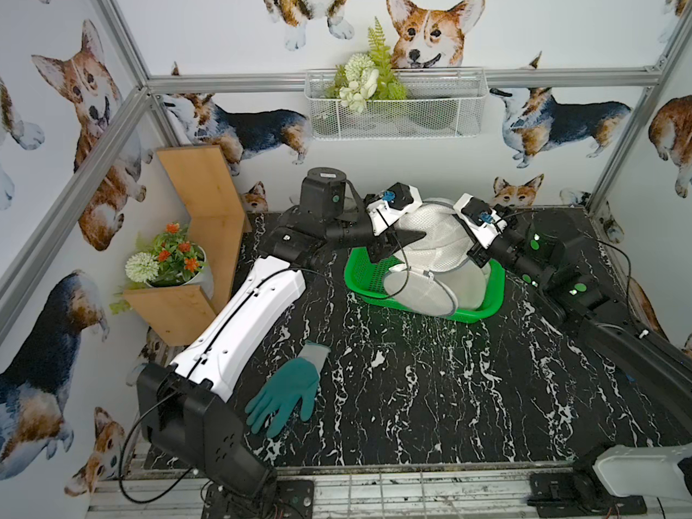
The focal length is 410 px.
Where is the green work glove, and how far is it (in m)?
(292, 379), 0.911 m
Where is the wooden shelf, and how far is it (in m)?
(205, 185), 1.050 m
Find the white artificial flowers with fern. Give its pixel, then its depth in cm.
(363, 78), 80.7 cm
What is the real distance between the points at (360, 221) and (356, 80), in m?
0.347
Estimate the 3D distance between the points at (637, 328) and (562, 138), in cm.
73.6
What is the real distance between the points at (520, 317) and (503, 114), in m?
0.517
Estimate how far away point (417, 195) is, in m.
0.619
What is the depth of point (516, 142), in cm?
110.8
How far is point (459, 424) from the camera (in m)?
0.846
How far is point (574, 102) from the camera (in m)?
1.024
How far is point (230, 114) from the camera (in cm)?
103.5
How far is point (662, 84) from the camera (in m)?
0.948
